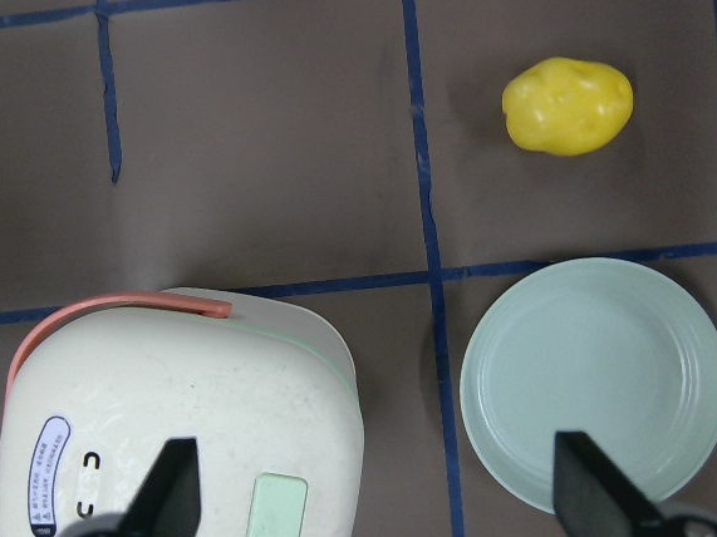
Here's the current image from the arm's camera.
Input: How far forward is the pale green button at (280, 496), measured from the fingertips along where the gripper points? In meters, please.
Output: Around 0.119 meters to go.
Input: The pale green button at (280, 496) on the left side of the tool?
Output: Yes.
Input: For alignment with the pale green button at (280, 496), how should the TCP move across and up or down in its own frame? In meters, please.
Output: It's 0.036 meters to the left and 0.081 meters down in the gripper's frame.
